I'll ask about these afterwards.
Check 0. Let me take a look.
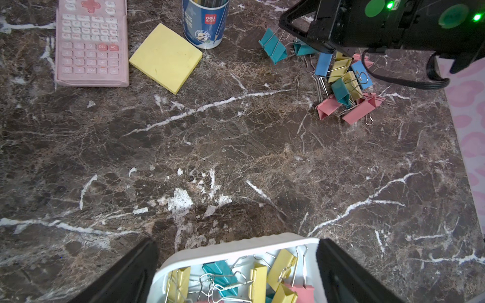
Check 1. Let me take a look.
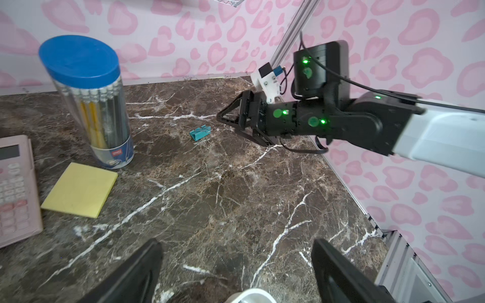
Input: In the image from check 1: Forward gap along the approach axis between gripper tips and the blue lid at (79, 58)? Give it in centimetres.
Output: The forward distance from the fingertips along the gripper's axis to the blue lid at (79, 58) is 14.3cm.
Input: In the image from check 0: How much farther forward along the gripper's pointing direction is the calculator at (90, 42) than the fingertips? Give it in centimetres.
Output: Ignoring sideways offset, the calculator at (90, 42) is ahead of the fingertips along the gripper's pointing direction by 20.2cm.
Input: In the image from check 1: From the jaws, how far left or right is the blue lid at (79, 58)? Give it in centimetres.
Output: The left-right offset of the blue lid at (79, 58) with respect to the end effector is 17.0cm to the left.
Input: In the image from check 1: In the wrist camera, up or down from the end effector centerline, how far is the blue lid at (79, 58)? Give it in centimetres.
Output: The tool-frame vertical offset from the gripper line to the blue lid at (79, 58) comes out to 8.9cm up.
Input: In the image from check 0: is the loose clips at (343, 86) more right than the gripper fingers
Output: Yes.
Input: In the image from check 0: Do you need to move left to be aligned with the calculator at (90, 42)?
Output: Yes.
